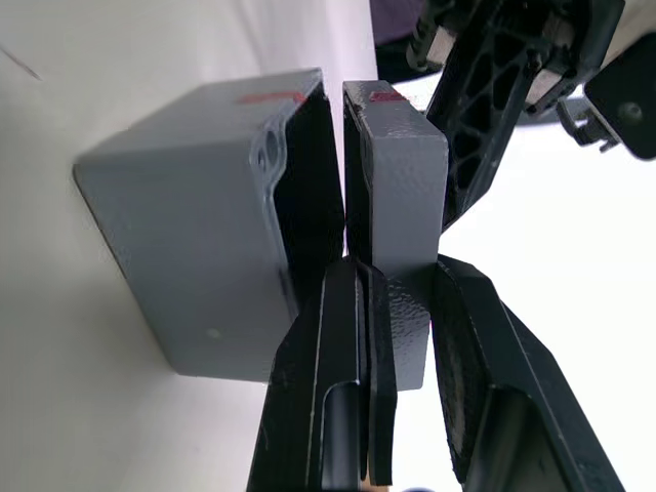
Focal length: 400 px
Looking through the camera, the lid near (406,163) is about 7.9 cm away.
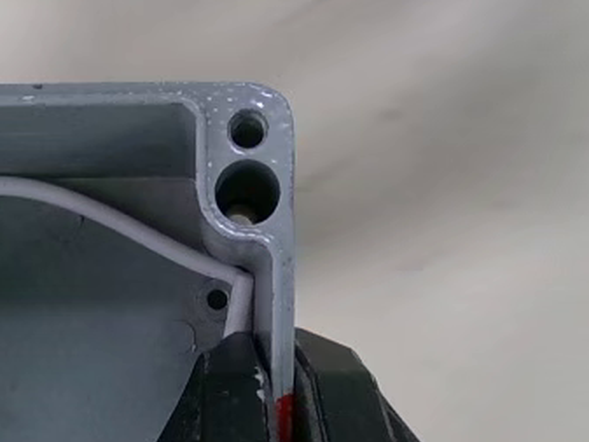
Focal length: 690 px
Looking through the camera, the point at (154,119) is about 8.4 cm away.
